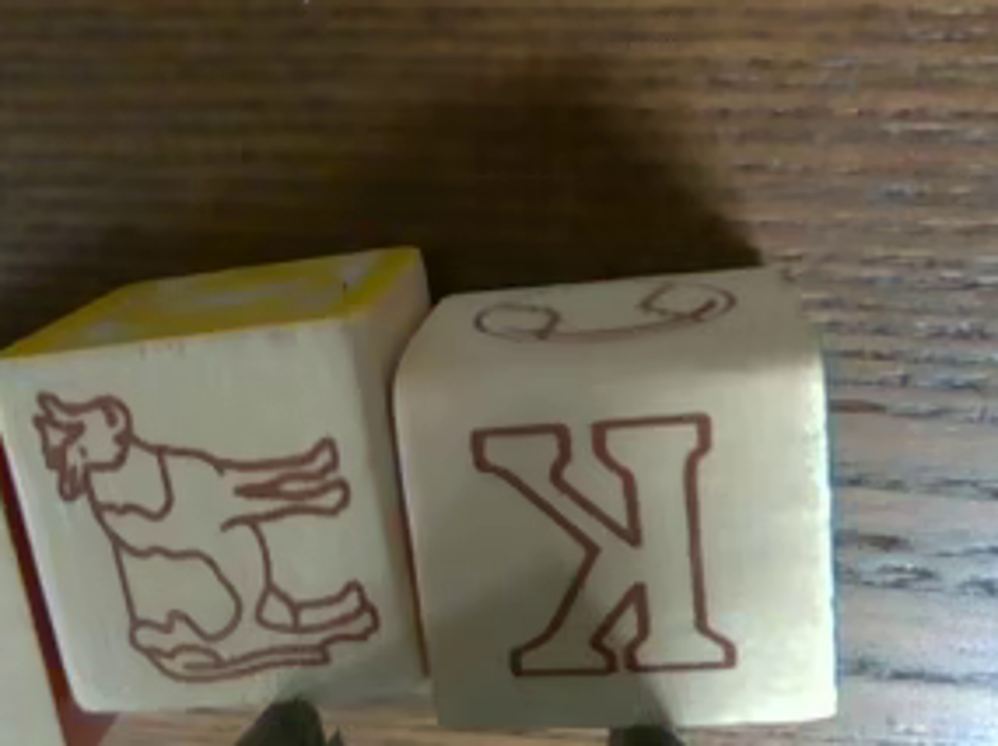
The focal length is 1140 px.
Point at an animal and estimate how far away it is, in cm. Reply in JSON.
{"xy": [180, 502], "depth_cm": 8.5}
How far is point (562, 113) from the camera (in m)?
0.10
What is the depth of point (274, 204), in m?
0.11
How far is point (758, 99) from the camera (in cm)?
10.2
